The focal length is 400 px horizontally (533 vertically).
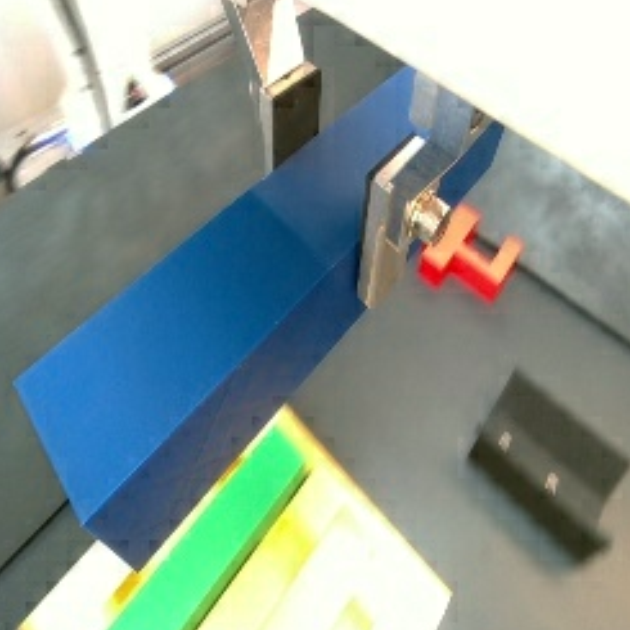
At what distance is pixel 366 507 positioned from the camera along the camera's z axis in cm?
34.6

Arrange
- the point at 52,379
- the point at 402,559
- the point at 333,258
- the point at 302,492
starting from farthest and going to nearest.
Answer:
the point at 302,492, the point at 402,559, the point at 333,258, the point at 52,379

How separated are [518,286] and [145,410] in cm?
54.3

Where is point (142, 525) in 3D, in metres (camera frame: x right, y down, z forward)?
(-0.048, 0.045, 0.111)

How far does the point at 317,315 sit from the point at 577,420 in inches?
15.36

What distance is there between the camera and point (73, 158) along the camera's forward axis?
0.380 m

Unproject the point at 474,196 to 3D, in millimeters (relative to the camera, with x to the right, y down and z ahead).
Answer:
(229, -127, 580)

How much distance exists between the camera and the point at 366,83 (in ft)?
1.991

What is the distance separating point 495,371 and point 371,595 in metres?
0.262

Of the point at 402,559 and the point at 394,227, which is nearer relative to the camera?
the point at 394,227

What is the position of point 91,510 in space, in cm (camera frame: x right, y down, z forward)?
(-5.3, 3.5, 9.3)

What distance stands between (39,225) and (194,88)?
19.5 cm

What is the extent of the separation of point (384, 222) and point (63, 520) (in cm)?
41.1

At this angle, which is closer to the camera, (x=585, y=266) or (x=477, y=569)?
(x=477, y=569)

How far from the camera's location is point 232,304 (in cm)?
12.3

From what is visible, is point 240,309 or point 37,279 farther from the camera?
point 37,279

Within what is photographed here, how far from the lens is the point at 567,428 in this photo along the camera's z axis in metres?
0.415

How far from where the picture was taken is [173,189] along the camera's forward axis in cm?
44.1

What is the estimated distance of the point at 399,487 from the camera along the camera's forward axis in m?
0.410

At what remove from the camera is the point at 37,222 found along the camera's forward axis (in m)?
0.364

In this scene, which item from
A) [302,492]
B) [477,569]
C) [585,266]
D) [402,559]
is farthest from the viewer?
[585,266]

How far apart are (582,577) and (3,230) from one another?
1.894 feet

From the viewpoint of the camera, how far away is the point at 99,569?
12.35 inches
